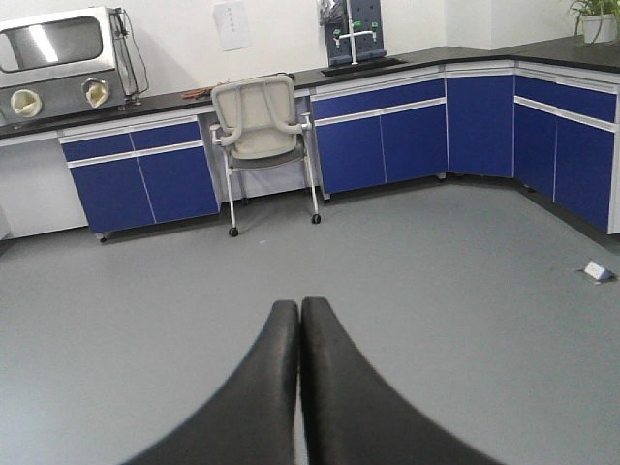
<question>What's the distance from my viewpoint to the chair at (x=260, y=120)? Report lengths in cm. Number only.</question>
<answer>251.5</answer>
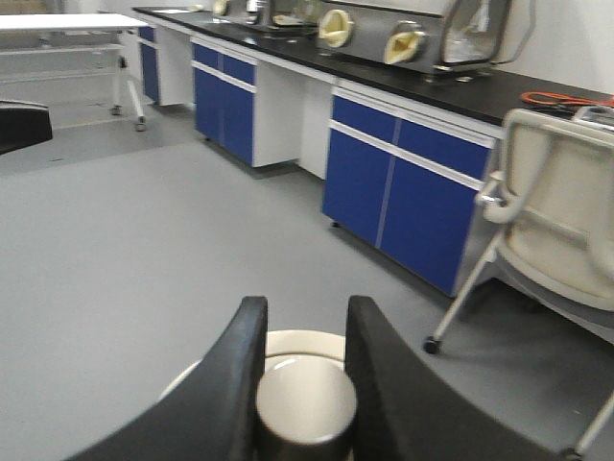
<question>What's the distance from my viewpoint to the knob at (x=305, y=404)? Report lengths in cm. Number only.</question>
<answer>10.8</answer>
